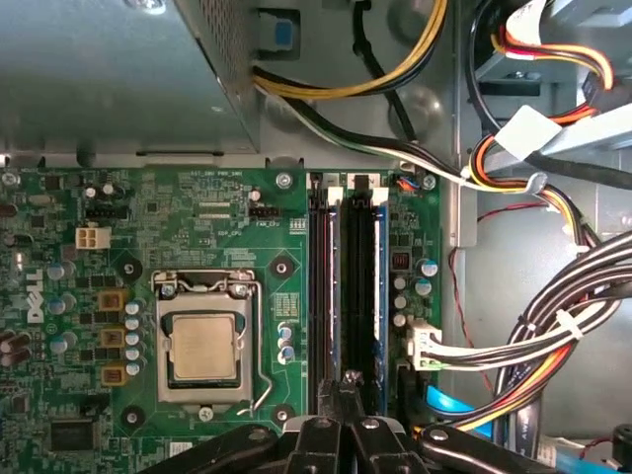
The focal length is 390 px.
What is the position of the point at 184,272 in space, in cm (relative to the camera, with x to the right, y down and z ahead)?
(-6.4, 1.4, 19.0)

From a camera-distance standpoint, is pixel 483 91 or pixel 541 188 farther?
pixel 483 91

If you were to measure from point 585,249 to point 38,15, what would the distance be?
0.190 metres

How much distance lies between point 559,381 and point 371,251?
0.146 m

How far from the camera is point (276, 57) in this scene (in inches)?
8.01

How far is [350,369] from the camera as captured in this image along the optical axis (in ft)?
0.621

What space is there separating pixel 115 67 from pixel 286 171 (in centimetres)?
10.9

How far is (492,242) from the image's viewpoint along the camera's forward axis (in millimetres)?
216

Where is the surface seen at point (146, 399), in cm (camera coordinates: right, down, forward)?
(-8.4, 7.9, 19.5)

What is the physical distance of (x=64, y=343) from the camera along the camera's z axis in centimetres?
18.5

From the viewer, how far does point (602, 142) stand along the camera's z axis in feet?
0.381

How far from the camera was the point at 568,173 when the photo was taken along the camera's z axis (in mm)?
136

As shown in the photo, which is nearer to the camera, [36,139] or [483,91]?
[36,139]

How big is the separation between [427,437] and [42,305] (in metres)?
0.189

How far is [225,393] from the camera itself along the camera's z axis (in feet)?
0.630

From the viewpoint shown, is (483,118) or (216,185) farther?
(216,185)

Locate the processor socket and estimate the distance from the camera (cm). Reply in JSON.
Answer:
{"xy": [204, 341], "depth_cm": 19.0}

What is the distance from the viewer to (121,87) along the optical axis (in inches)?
4.18

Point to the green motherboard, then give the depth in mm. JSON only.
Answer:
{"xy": [198, 237], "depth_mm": 194}
